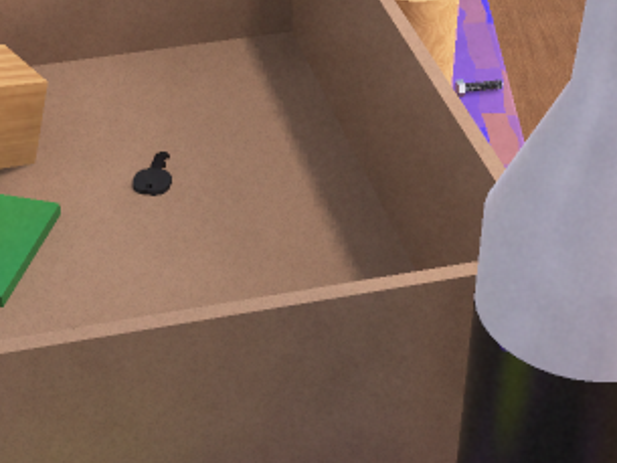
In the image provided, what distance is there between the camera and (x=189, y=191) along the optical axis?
0.781 m

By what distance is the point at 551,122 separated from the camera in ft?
1.436

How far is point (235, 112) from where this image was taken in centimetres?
84.4

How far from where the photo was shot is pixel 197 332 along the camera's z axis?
525mm

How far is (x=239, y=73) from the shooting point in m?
0.878

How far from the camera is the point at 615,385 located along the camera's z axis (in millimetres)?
457

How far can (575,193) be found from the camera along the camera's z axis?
1.410ft

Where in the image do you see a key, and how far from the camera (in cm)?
[154, 176], 78.5 cm
